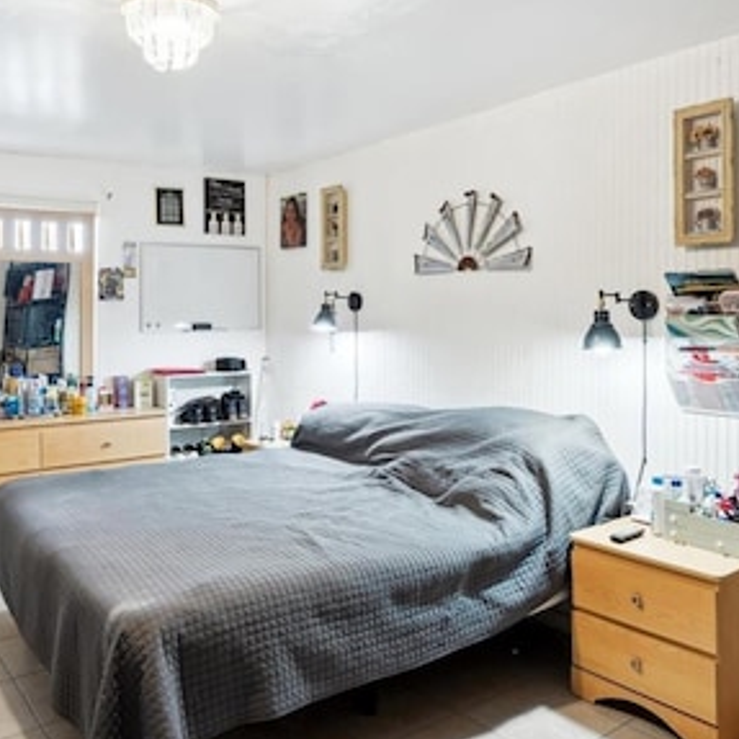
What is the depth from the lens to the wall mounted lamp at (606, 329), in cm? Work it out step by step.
Edge pixels: (582, 348), (658, 297)
Real size across the line of sight ≈ 35.2 cm
Size in pixels = √((658 − 582)² + (348 − 297)²) = 92 px
Focal length ≈ 770 px
Depth = focal length × real size ÷ size in pixels = 770 × 35.2 ÷ 92 = 294.6 cm
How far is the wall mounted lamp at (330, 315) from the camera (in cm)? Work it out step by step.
Edge pixels: (315, 312), (360, 312)
Real size across the line of sight ≈ 26.4 cm
Size in pixels = 360 − 315 = 45 px
Depth = focal length × real size ÷ size in pixels = 770 × 26.4 ÷ 45 = 451.7 cm
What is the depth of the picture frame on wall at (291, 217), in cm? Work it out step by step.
Edge pixels: (293, 193), (293, 250)
Real size across the line of sight ≈ 37.6 cm
Size in pixels = 250 − 193 = 57 px
Depth = focal length × real size ÷ size in pixels = 770 × 37.6 ÷ 57 = 507.9 cm
